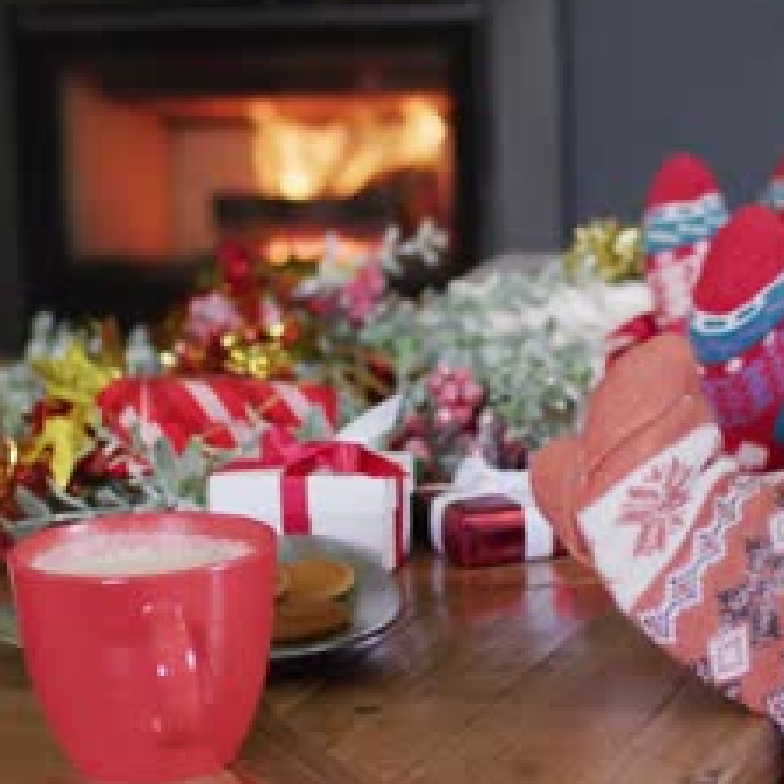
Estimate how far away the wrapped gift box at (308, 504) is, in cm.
103.4
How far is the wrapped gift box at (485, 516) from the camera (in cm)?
106.4
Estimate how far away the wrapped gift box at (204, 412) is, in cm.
115.3
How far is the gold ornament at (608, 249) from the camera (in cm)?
145.4
